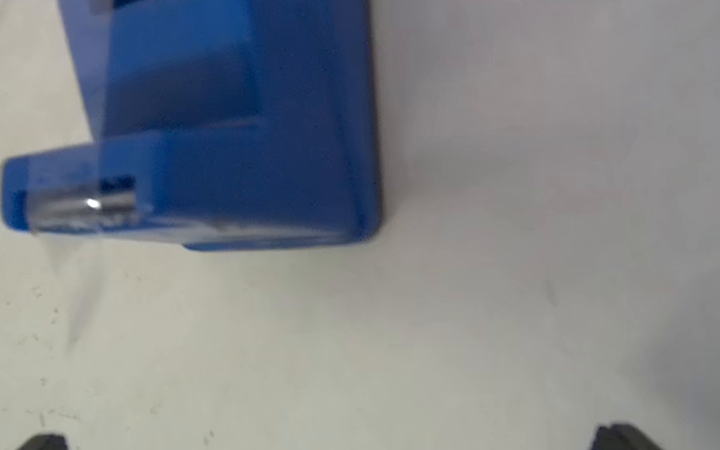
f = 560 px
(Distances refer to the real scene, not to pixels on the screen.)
As the crow flies, the spot at (529, 87) to the spot at (517, 83) is 0.003 metres.
The spot at (347, 11) is at a depth of 0.124 metres.
Relative to the camera, the spot at (670, 77) sits at a depth of 0.111 metres.
The estimated depth of the spot at (359, 141) from the camera is 0.124 metres.
The spot at (488, 212) appears at a camera distance of 0.128 metres.
The camera's distance to the spot at (517, 83) comes out to 0.124 metres.
